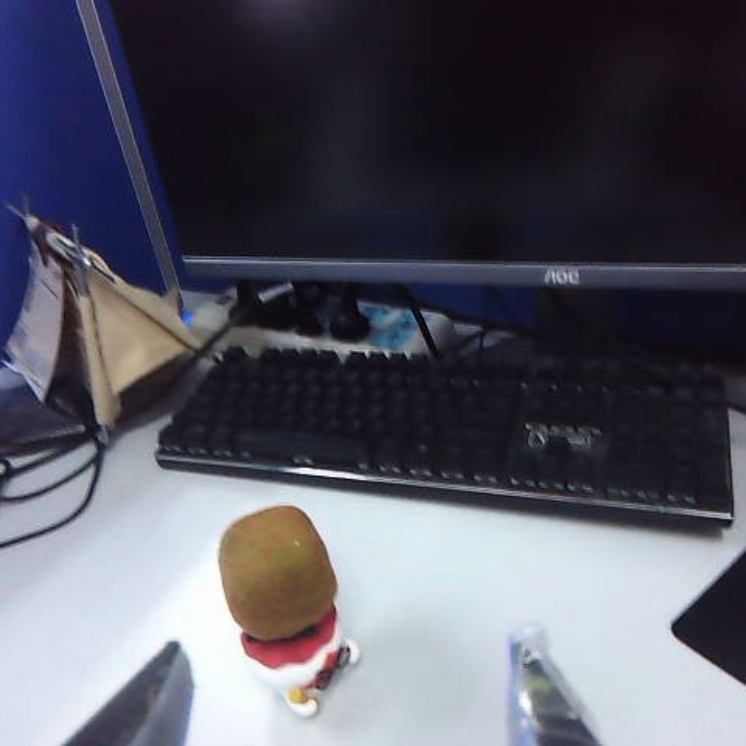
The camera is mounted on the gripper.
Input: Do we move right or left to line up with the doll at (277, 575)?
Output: left
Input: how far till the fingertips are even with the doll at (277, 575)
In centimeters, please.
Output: 17.4 cm
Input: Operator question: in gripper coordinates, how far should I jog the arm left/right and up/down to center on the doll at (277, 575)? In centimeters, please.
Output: 6.0 cm left, then 17.9 cm down
